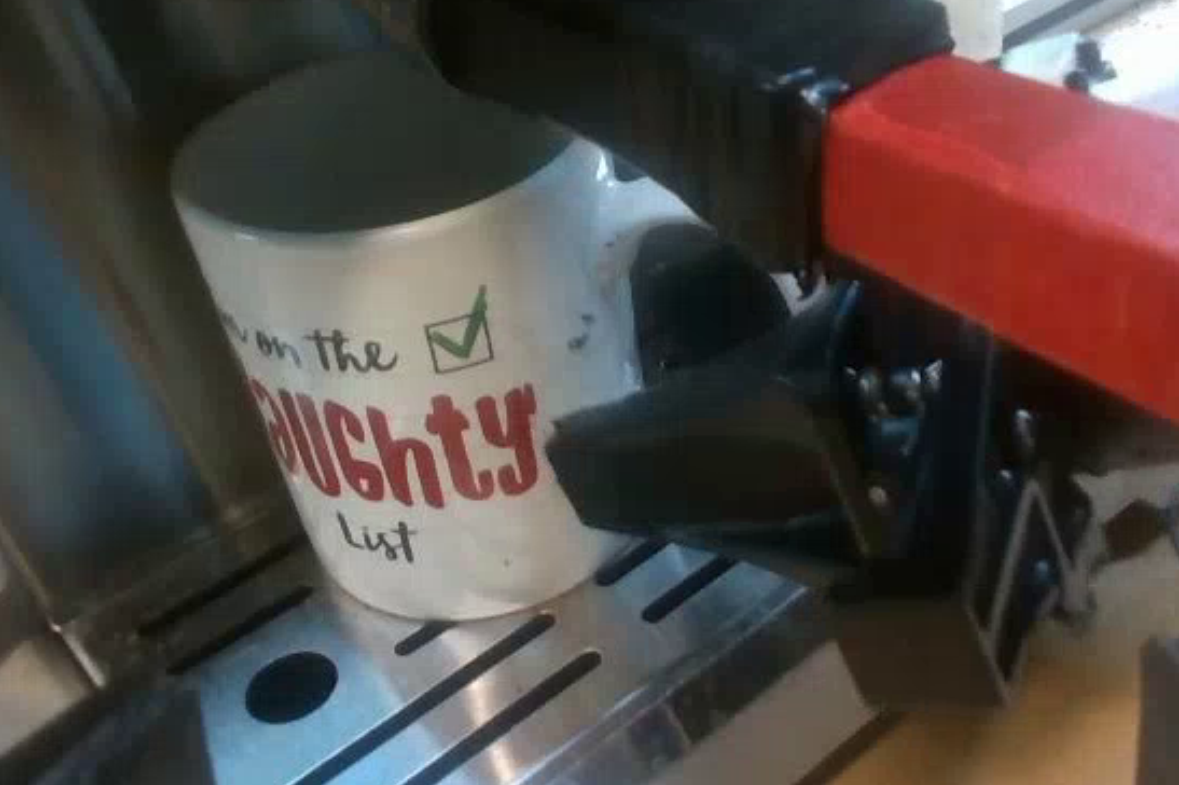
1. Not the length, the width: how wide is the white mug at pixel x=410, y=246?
7.6 centimetres.
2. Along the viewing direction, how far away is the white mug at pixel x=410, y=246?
21.5 centimetres.
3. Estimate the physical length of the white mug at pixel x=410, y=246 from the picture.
11.3 centimetres.
